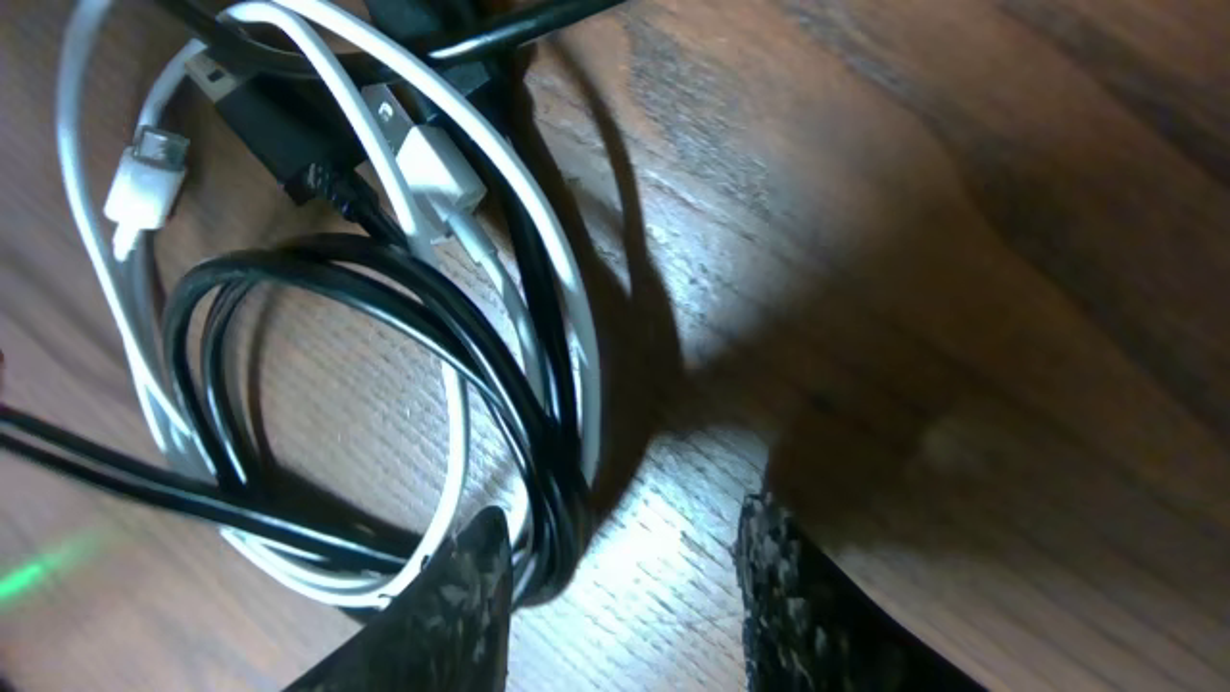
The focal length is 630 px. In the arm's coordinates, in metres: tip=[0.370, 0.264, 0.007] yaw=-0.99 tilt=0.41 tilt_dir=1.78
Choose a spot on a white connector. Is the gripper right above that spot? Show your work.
White connector: pixel (150, 172)
Spot straight below the gripper: (643, 518)
Gap right in the image ≈ -0.102 m
Gap up in the image ≈ 0.058 m
Image right, in the arm's axes = (cos(yaw), sin(yaw)) = (cos(-0.99), sin(-0.99)) = (0.549, -0.836)
Image up, in the arm's axes = (-sin(yaw), cos(yaw)) = (0.836, 0.549)
Move = gap right * image right + gap up * image up = -0.102 * (0.549, -0.836) + 0.058 * (0.836, 0.549) = (-0.008, 0.117) m
Target = tip + move = (0.370, 0.264) + (-0.008, 0.117) = (0.362, 0.381) m
Length of the move = sqrt((-0.008)^2 + 0.117^2) = 0.117 m
Lined up (within 0.02 m)? 0.117 >= 0.02, so no
